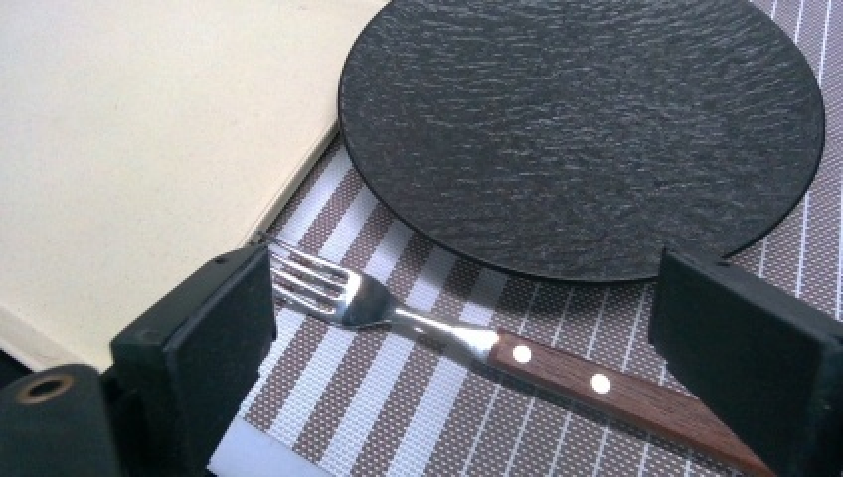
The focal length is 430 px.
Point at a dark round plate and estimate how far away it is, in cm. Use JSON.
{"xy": [581, 130], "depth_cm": 19.9}
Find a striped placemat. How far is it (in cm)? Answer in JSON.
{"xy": [398, 418], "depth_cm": 15.6}
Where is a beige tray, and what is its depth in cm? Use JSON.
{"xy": [150, 150], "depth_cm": 23.1}
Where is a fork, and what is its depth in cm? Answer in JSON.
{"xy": [360, 299], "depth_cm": 17.6}
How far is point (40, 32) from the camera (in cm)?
29.1
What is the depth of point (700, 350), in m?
0.08
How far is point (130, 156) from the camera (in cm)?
23.0
